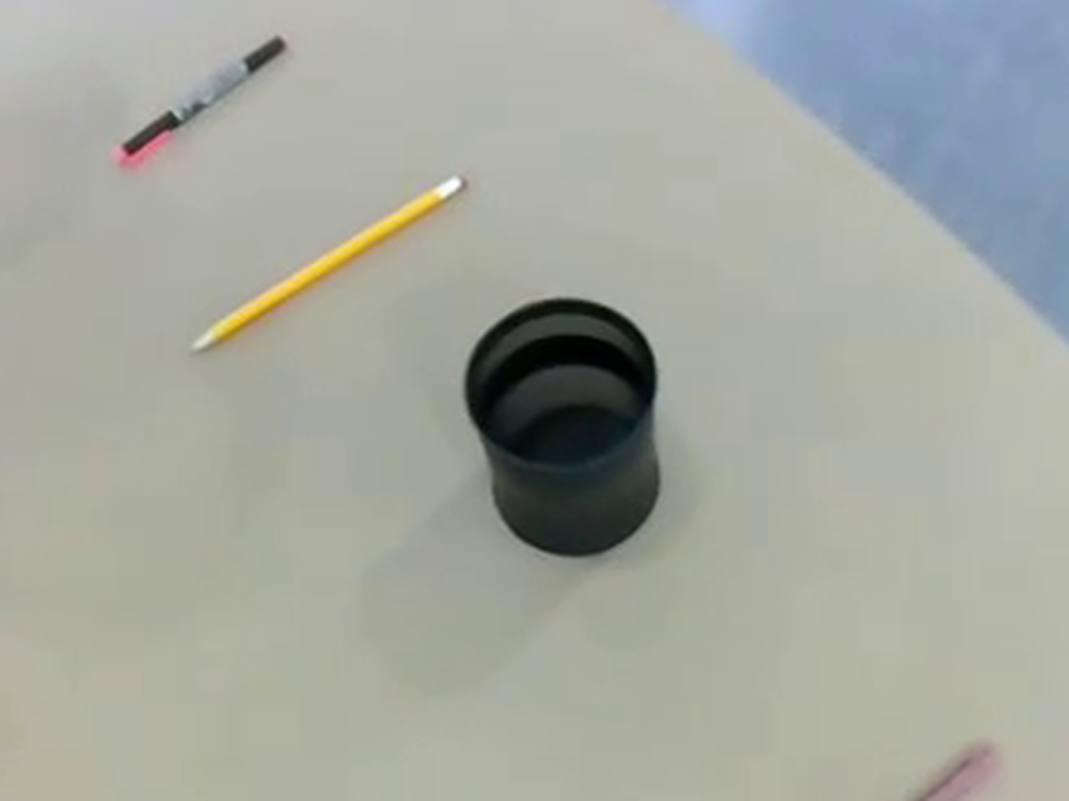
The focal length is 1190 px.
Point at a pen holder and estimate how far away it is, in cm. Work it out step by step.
Pixel: (562, 382)
Edges: (560, 301), (560, 555)
Apparent size = 555 - 301 = 254 px
Real size ~ 12.0 cm
Depth = focal length * real size / apparent size = 1190 * 12.0 / 254 = 56.2 cm
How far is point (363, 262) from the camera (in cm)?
65.0
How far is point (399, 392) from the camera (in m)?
0.616
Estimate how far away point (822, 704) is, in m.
0.521
